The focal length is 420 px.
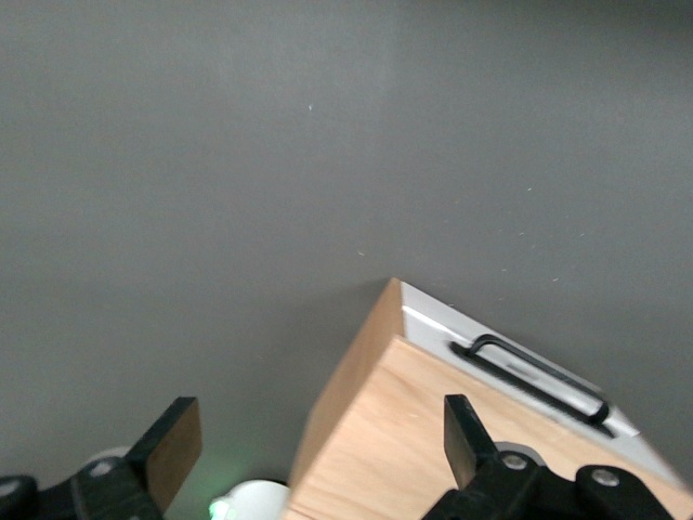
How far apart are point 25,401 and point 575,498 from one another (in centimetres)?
87.4

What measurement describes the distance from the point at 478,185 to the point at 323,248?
226 millimetres

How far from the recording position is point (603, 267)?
1.847 feet

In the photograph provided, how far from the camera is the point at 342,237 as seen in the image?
0.59m

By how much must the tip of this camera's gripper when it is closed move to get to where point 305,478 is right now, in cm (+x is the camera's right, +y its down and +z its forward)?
(-3.6, 16.2, 27.5)

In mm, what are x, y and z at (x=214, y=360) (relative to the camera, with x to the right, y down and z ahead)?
(-210, 149, 653)

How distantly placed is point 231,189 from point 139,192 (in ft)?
0.45

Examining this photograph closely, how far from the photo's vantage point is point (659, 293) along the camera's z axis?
1.853 feet

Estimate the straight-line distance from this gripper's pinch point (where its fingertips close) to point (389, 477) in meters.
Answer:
0.31

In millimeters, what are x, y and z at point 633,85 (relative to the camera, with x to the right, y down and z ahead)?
(347, -219, 507)

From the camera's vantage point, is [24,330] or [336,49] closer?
[336,49]

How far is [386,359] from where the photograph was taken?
0.40 m

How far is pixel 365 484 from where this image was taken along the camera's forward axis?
0.43 metres

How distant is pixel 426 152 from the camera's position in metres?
0.55

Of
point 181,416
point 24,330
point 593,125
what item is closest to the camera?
point 181,416

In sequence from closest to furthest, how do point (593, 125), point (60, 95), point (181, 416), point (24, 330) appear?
point (181, 416) < point (593, 125) < point (60, 95) < point (24, 330)

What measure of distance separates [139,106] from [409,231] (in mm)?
406

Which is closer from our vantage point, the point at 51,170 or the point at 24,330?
the point at 51,170

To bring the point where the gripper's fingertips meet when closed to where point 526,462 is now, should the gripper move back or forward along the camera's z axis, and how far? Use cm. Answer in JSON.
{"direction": "back", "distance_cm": 6.1}

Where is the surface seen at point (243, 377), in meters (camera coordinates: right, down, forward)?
(-0.167, 0.176, 0.655)

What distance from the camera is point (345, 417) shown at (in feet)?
1.36

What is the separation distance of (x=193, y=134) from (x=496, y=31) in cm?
41.1

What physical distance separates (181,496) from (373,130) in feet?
2.25

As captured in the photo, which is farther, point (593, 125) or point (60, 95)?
point (60, 95)

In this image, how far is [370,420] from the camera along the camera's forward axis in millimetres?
413

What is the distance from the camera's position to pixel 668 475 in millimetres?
423

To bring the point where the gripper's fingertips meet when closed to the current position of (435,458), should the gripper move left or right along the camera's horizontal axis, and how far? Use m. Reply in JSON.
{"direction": "right", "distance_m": 0.096}
